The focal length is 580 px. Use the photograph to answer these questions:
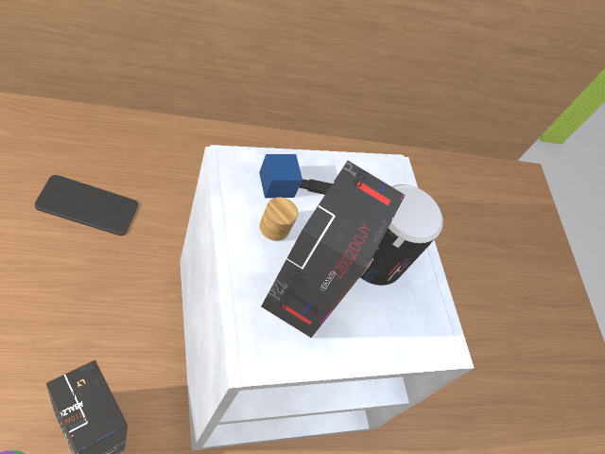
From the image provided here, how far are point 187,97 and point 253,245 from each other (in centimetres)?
62.7

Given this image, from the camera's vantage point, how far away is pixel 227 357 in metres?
0.589

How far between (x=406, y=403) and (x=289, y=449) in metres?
0.202

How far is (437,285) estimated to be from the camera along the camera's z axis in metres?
0.711

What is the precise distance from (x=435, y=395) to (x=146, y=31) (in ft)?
2.676

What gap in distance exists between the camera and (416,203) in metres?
0.622

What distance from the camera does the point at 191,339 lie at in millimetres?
831

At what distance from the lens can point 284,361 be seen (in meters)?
0.604

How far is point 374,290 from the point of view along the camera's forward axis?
681 millimetres

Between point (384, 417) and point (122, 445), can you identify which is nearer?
point (122, 445)

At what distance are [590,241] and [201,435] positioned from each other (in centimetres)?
221.7

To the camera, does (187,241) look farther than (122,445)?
Yes

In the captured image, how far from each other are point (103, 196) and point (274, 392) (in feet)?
1.549

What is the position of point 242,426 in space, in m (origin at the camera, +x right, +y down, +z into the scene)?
(-0.088, 0.291, 0.846)

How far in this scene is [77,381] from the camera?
688mm

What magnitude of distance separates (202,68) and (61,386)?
67.5 centimetres

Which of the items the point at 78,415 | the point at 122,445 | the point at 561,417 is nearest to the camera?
the point at 78,415

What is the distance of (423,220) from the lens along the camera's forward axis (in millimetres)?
612

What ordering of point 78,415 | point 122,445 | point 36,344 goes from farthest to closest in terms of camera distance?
point 36,344, point 122,445, point 78,415

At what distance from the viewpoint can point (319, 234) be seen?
498mm

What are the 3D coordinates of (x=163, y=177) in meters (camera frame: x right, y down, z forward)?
(-0.252, -0.090, 1.048)

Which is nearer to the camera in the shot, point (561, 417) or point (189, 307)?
point (189, 307)

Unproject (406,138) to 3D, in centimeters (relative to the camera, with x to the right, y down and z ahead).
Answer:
(24.3, -20.7, 135.9)
